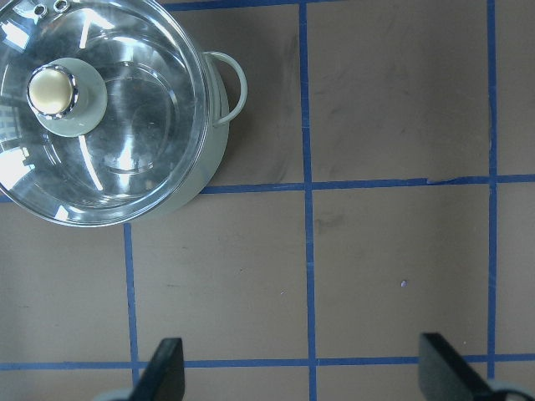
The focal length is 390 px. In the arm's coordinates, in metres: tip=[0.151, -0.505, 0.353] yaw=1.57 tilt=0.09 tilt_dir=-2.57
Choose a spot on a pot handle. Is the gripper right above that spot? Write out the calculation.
Pot handle: pixel (223, 58)
Spot straight below the gripper: (292, 239)
Offset right in the image ≈ -0.065 m
Offset up in the image ≈ 0.195 m
Image right, in the arm's axes = (cos(yaw), sin(yaw)) = (cos(1.57), sin(1.57)) = (0.001, 1.000)
Image up, in the arm's axes = (-sin(yaw), cos(yaw)) = (-1.000, 0.001)
Move = offset right * image right + offset up * image up = -0.065 * (0.001, 1.000) + 0.195 * (-1.000, 0.001) = (-0.195, -0.065) m
Target = tip + move = (0.151, -0.505) + (-0.195, -0.065) = (-0.044, -0.570) m
Distance to move = sqrt((-0.195)^2 + (-0.065)^2) = 0.206 m
Lined up (within 0.02 m)? 0.206 >= 0.02, so no
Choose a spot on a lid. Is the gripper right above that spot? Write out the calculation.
Lid: pixel (71, 159)
Spot straight below the gripper: (292, 239)
Offset right in the image ≈ -0.236 m
Offset up in the image ≈ 0.102 m
Image right, in the arm's axes = (cos(yaw), sin(yaw)) = (cos(1.57), sin(1.57)) = (0.001, 1.000)
Image up, in the arm's axes = (-sin(yaw), cos(yaw)) = (-1.000, 0.001)
Move = offset right * image right + offset up * image up = -0.236 * (0.001, 1.000) + 0.102 * (-1.000, 0.001) = (-0.102, -0.236) m
Target = tip + move = (0.151, -0.505) + (-0.102, -0.236) = (0.049, -0.741) m
Distance to move = sqrt((-0.102)^2 + (-0.236)^2) = 0.257 m
Lined up (within 0.02 m)? 0.257 >= 0.02, so no
